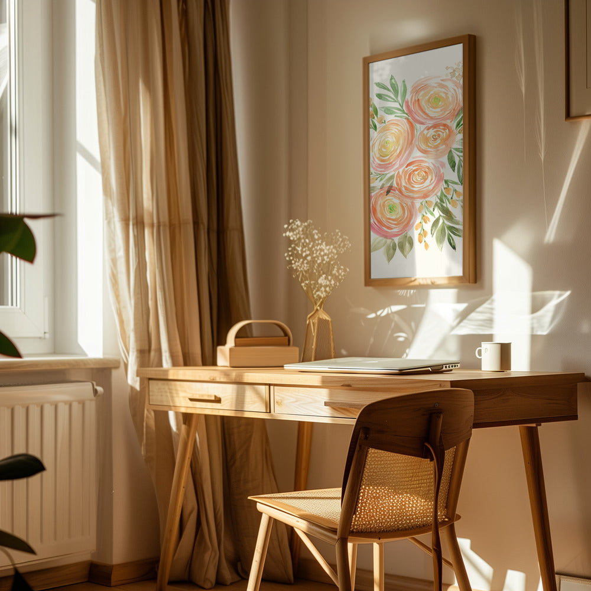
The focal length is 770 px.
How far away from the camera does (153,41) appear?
254cm

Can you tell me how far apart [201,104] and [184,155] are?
21cm

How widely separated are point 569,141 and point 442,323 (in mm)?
648

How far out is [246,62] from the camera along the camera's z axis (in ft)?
9.62

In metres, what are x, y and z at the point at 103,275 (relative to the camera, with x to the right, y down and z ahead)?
(-0.65, -0.07, 2.60)

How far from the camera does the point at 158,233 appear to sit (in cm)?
252

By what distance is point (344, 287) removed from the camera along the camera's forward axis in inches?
104

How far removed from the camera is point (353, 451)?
1.46 m

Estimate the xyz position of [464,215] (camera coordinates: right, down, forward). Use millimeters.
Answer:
(513, -243, 2338)

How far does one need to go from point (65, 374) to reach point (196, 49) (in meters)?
1.20

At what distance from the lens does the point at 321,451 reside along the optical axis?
2.67 meters

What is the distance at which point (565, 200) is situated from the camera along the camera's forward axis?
2.16 meters

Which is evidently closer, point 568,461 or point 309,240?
point 568,461

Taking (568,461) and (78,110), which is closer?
(568,461)

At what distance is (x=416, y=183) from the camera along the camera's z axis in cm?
244

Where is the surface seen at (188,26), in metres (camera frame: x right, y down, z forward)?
(-0.37, -0.93, 2.68)

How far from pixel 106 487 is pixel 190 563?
0.38 m

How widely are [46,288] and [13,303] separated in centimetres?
13

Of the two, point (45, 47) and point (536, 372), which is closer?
point (536, 372)

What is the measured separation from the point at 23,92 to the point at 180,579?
5.67 feet

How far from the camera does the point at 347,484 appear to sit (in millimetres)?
1492
